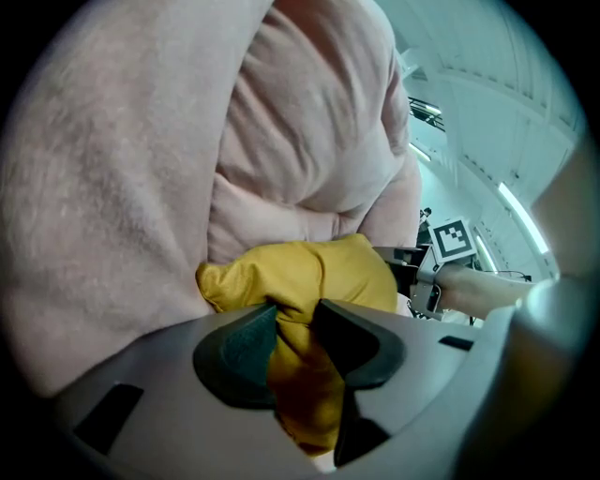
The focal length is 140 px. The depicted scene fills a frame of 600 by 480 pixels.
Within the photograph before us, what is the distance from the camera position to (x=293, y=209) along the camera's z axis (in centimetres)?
14.6

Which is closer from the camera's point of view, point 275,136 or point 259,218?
point 275,136

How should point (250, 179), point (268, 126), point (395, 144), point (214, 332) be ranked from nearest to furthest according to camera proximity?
point (214, 332)
point (268, 126)
point (250, 179)
point (395, 144)

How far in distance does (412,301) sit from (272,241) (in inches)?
10.01

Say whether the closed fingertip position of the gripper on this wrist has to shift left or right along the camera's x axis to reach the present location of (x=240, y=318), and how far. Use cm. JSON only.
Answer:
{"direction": "left", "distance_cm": 3.9}

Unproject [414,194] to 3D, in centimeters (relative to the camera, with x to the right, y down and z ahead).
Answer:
(32.7, -11.5, 32.0)

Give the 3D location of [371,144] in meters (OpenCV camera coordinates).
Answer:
(0.075, -0.092, 0.119)

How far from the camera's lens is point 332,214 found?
218mm

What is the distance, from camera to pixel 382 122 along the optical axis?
0.394ft

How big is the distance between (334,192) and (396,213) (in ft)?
0.904

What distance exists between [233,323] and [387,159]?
0.240 metres

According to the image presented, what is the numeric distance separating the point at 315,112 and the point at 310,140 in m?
0.020

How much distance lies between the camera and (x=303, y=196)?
0.440ft

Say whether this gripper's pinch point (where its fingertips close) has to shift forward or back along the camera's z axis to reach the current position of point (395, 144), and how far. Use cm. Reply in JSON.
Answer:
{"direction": "forward", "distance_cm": 4.6}

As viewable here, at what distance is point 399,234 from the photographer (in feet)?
1.112

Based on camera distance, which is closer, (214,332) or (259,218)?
(214,332)

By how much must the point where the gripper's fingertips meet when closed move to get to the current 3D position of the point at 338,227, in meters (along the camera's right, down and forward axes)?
(0.067, -0.069, 0.142)

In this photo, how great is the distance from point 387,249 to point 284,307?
0.245 m

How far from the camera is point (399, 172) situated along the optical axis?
0.296 m

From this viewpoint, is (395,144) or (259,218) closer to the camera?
(259,218)

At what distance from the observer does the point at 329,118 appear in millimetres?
82

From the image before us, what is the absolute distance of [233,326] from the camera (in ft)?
0.189

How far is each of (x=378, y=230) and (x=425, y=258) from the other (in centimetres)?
16.8

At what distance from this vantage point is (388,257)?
24.4 centimetres

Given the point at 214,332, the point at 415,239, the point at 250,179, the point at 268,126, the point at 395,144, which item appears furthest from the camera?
the point at 415,239

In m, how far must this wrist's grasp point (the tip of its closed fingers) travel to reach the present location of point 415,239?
0.432

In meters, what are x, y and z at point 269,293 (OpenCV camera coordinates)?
(-0.020, 0.041, 0.093)
